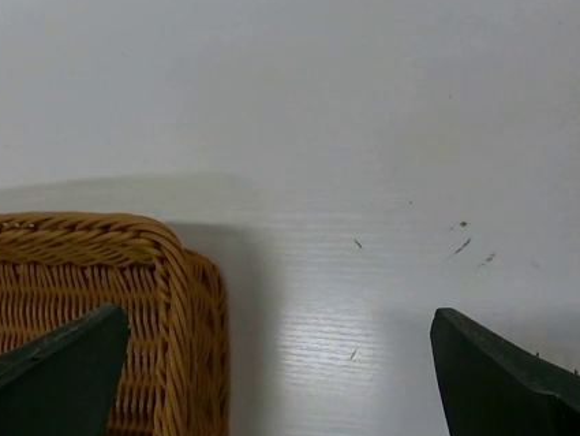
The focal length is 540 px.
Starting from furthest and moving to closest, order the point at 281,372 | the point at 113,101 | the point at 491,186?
the point at 113,101
the point at 281,372
the point at 491,186

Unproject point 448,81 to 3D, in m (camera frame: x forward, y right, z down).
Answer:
(0.295, 0.086, -0.074)

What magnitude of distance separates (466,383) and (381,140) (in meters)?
0.20

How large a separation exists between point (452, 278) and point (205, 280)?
0.442ft

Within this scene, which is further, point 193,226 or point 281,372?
point 193,226

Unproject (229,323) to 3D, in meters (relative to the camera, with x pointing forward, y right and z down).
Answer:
(0.314, -0.035, 0.062)

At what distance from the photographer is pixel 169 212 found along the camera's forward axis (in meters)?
0.34

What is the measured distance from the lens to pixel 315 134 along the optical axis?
0.32m

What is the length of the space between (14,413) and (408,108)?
257mm

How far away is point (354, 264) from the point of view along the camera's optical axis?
0.964 ft

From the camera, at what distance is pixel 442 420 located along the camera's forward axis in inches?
10.24

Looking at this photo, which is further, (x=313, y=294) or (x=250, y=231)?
(x=250, y=231)

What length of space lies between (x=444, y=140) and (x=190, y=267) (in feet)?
0.50

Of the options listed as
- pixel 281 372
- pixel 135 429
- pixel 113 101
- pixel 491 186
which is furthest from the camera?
pixel 113 101

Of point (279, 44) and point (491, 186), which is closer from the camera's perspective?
point (491, 186)

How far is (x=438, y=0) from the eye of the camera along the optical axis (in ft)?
1.01

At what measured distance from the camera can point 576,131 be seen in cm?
26.5

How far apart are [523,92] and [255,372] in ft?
0.69

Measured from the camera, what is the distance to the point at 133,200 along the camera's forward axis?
358 millimetres

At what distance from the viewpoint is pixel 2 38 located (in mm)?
439

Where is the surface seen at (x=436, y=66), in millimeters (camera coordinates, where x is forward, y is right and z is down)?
(300, 81, -84)

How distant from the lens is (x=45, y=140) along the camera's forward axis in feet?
1.31

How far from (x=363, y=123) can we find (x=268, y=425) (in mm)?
178
